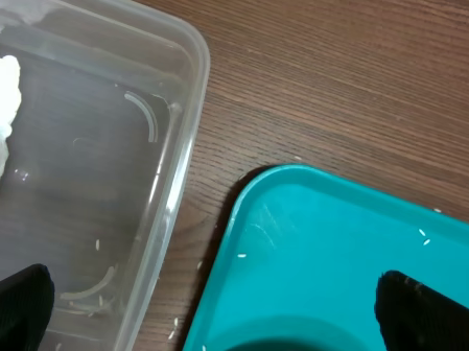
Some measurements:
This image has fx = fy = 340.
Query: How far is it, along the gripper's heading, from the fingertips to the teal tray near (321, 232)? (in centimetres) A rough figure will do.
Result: 14
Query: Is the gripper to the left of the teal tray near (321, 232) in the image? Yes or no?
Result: Yes
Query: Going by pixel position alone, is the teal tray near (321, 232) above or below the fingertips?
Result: Above
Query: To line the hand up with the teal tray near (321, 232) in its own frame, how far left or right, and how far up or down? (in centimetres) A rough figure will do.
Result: 8 right, 9 down
